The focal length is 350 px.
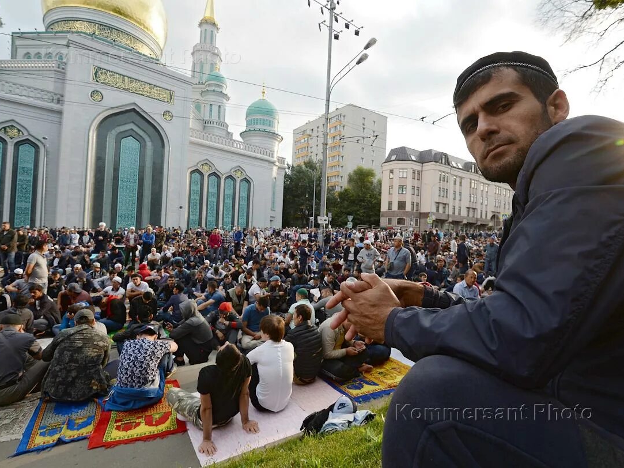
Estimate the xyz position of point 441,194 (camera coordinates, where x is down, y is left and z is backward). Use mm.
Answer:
(-6236, -20479, -54459)

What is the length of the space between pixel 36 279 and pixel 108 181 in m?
19.6

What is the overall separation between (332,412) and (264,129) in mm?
39953

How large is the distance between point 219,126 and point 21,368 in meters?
36.7

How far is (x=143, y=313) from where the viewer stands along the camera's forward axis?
20.2ft

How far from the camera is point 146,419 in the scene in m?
4.48

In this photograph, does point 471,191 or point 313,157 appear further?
point 313,157

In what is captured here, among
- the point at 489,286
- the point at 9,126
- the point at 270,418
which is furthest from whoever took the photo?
the point at 9,126

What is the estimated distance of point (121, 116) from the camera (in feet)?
85.8

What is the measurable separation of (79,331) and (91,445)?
67.1 inches

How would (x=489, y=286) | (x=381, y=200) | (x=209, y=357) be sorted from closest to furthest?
1. (x=489, y=286)
2. (x=209, y=357)
3. (x=381, y=200)

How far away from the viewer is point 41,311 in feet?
24.5

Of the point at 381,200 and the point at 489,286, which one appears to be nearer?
the point at 489,286

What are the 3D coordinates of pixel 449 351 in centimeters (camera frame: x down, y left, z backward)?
(30, -35, -87)

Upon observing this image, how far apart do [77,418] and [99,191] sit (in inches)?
987

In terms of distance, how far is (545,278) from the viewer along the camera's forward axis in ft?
2.51

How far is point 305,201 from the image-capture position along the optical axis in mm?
50058

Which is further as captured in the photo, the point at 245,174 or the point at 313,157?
the point at 313,157

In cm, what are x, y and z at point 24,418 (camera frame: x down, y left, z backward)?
(231, 361, -444)

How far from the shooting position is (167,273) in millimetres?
11712

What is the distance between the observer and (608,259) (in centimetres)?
75

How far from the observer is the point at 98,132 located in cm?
2536

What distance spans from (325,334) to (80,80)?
91.6 ft
